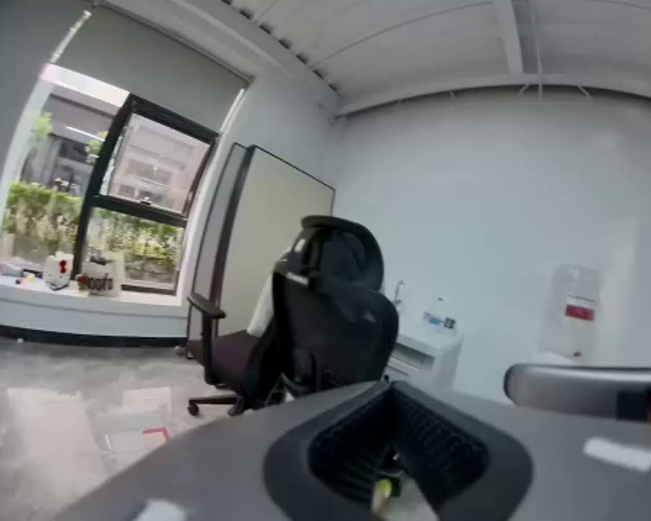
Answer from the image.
- Distance of the point at (429,367) from the lens?
- The estimated depth of the point at (429,367) from the camera is 81.9 cm.
- How far is the point at (257,113) from me, looking through this camera?
- Measured from the camera, the point at (257,113) is 151.9 cm away.
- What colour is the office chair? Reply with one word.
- Black
- What depth does the camera see the point at (533,270) at?
- The point at (533,270) lies at roughly 86.2 cm from the camera.
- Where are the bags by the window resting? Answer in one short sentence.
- The bags are on the windowsill.
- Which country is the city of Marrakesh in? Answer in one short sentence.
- Marrakesh is in Morocco.
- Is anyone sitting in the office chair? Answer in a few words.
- No, nobody is sitting there.
- Does the spot seen at (575,317) lie beyond 30 cm of the camera?
- yes
